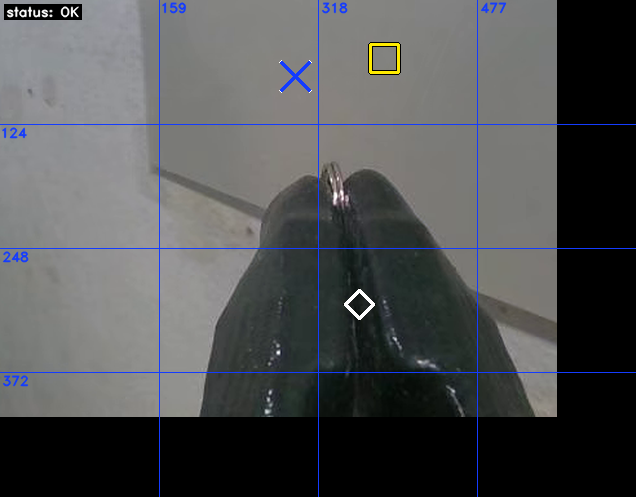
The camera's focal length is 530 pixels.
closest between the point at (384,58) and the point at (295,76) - The point at (384,58).
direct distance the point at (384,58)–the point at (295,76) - 1.8 inches.
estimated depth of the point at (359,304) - 2.6 inches.
